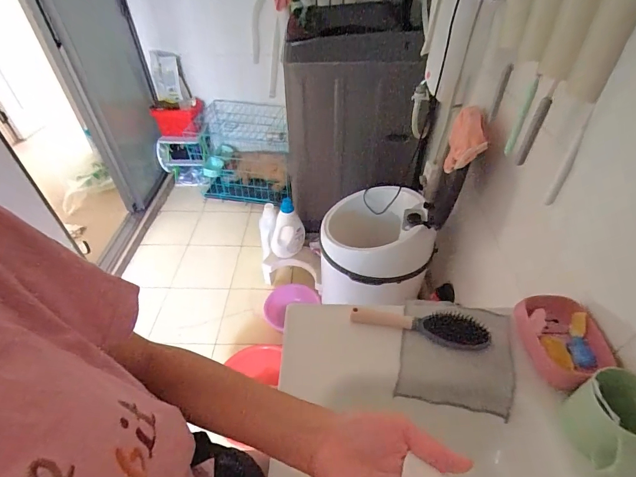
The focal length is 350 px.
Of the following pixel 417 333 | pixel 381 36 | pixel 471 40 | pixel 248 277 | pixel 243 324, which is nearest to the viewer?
pixel 417 333

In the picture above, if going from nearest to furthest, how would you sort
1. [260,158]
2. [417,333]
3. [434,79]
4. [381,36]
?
[417,333]
[434,79]
[381,36]
[260,158]

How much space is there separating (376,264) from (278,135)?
4.280 ft

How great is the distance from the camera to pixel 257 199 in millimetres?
2051

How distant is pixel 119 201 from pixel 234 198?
0.72 m

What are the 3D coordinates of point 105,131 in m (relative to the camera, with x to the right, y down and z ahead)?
(-1.019, -0.514, 1.671)

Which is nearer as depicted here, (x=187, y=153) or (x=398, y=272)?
(x=398, y=272)

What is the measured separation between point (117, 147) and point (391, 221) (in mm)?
1411

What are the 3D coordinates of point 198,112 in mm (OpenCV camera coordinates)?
(-695, -736, 2034)

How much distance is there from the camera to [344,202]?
4.322ft

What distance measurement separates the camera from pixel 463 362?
560mm

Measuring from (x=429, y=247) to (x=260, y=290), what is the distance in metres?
0.88

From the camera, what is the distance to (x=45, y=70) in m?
2.11

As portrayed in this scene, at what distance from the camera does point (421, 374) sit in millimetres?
552

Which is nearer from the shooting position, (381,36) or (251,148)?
(381,36)

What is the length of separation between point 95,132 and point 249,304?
1.13 meters

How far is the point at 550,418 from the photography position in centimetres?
48.9

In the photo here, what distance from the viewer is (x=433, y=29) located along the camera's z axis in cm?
86.4

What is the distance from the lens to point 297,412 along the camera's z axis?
0.31 metres

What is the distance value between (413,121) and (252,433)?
4.146ft

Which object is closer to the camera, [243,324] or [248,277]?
[243,324]

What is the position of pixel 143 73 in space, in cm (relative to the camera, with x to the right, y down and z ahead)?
(-90.6, -85.8, 181.2)

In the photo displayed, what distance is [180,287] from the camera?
1711 millimetres
